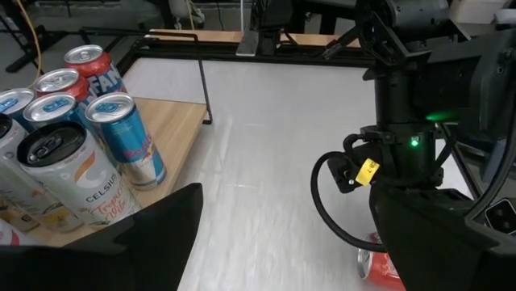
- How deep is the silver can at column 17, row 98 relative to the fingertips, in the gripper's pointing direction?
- 207 mm
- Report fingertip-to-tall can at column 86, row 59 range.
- 413 mm
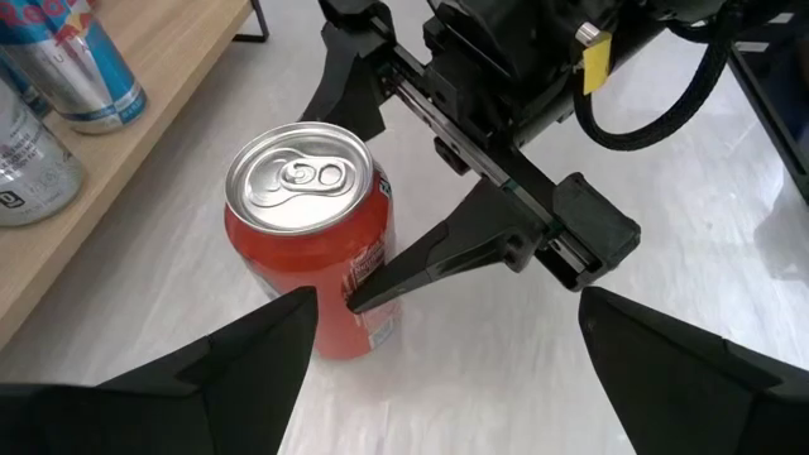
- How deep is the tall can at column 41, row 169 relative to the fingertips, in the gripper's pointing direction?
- 116 mm
